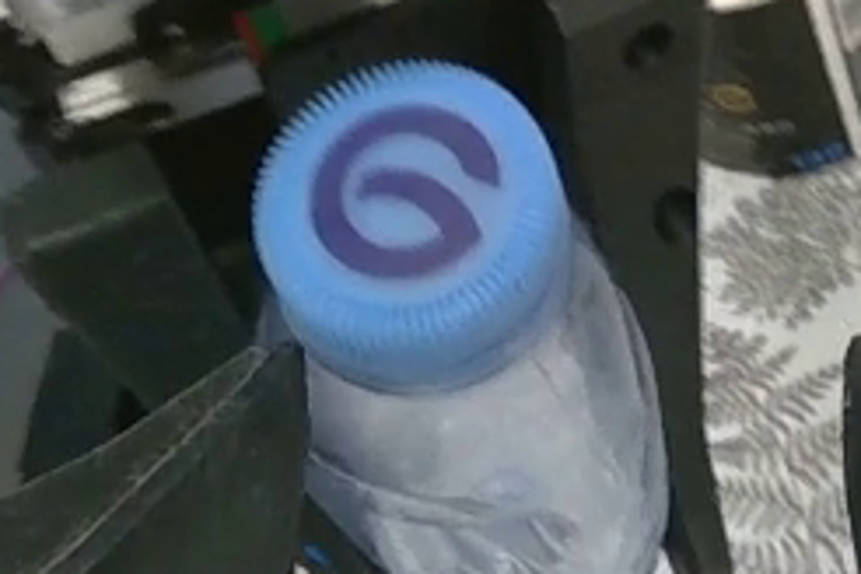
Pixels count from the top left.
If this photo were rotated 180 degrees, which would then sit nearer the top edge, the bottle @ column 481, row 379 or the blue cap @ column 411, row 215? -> the bottle
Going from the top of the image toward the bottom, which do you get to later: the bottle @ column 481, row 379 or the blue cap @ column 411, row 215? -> the bottle
